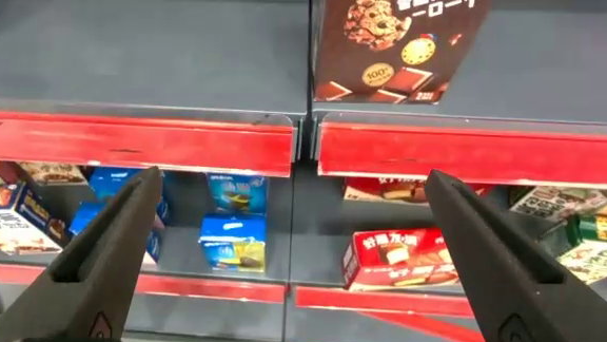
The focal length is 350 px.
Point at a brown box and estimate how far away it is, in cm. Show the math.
Pixel: (398, 48)
Endpoints: (315, 52), (467, 52)
Size in pixels = 467 - 315 = 152 px
True size: about 8.9 cm
Distance from the camera = focal length * true size / size in pixels = 350 * 8.9 / 152 = 20.5 cm
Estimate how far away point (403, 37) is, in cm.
19.6
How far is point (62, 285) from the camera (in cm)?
7.5
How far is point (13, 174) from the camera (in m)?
0.641
